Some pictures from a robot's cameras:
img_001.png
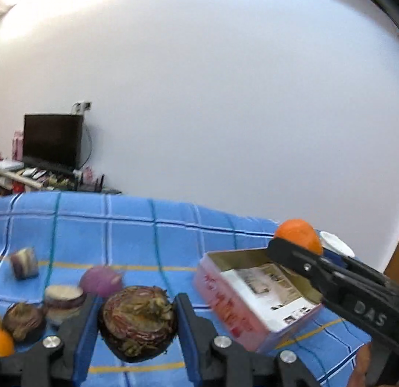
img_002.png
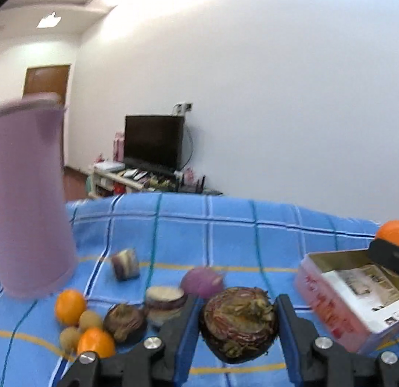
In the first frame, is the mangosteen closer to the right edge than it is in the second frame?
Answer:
No.
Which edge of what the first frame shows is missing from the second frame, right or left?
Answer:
Right.
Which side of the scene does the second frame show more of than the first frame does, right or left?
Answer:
Left.
